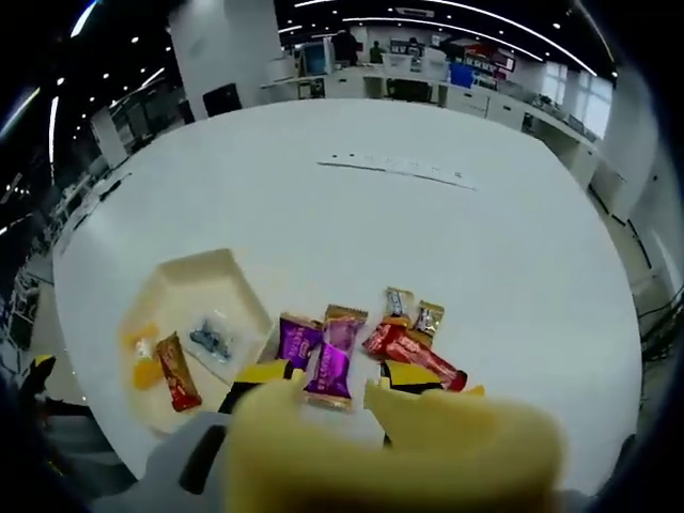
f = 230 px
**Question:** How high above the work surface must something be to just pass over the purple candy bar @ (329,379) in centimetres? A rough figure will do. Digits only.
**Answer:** 2

